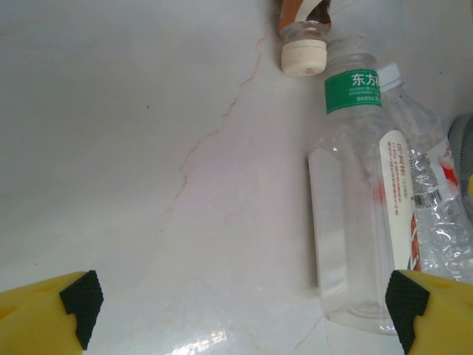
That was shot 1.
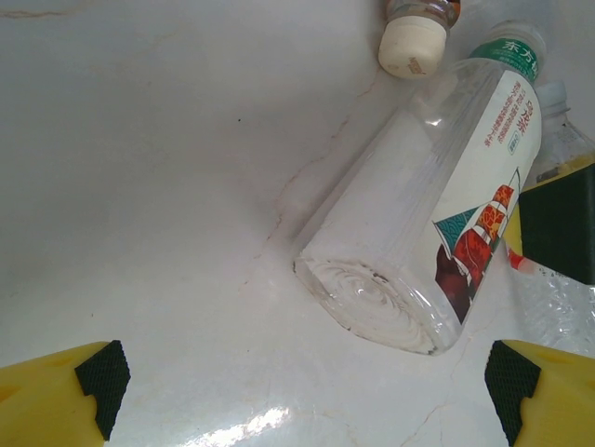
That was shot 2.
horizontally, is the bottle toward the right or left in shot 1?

Right.

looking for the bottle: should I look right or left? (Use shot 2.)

Right.

